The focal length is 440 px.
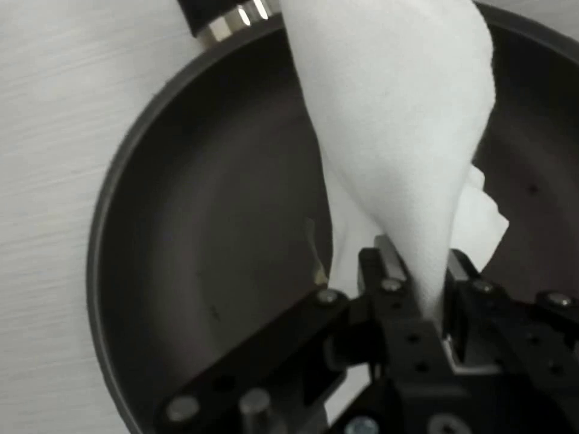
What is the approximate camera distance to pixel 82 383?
349 mm

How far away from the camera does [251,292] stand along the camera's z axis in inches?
11.45

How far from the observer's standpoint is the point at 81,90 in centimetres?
29.4

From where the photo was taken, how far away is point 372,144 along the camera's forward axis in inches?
5.45

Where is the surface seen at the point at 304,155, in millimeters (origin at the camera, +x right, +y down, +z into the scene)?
(9, -37, 266)

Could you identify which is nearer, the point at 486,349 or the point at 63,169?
the point at 486,349

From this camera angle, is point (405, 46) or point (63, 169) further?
point (63, 169)

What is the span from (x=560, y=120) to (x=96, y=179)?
11.06 inches

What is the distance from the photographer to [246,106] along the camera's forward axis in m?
0.252

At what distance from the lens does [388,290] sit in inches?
4.92

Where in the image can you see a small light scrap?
(319, 276)

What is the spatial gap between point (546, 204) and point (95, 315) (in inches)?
9.86

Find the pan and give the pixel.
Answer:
(230, 193)

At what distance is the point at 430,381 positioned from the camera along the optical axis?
0.082 m

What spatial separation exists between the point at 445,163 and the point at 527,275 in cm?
15.4

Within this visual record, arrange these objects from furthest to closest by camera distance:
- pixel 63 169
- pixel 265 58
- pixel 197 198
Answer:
1. pixel 63 169
2. pixel 197 198
3. pixel 265 58

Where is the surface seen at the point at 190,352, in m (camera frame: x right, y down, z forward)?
(-0.061, 0.085, 0.282)

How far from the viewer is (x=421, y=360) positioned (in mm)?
89

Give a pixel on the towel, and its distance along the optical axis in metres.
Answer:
(394,102), 0.134 metres

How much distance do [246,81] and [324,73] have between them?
0.101 metres
